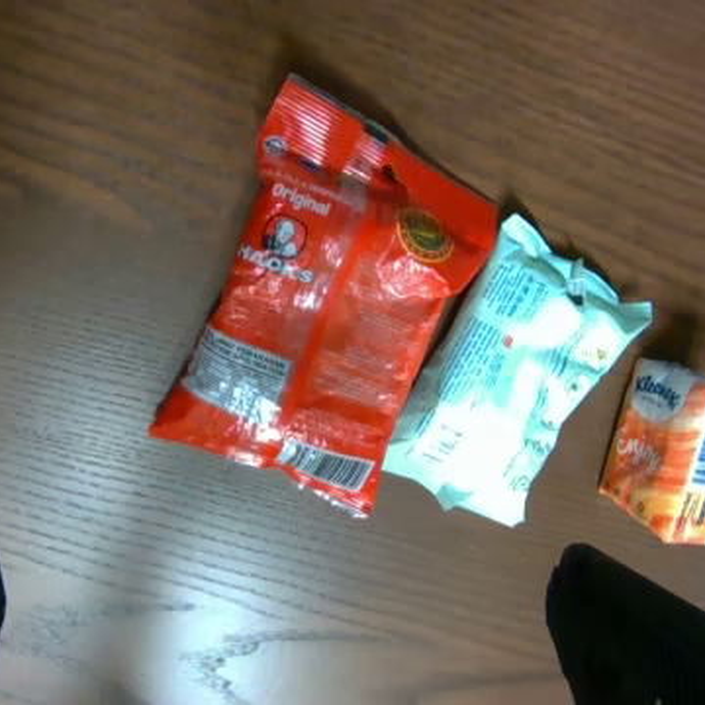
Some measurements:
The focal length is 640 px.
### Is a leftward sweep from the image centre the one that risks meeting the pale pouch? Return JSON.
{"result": "no"}

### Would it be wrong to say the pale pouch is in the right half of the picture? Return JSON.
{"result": "no"}

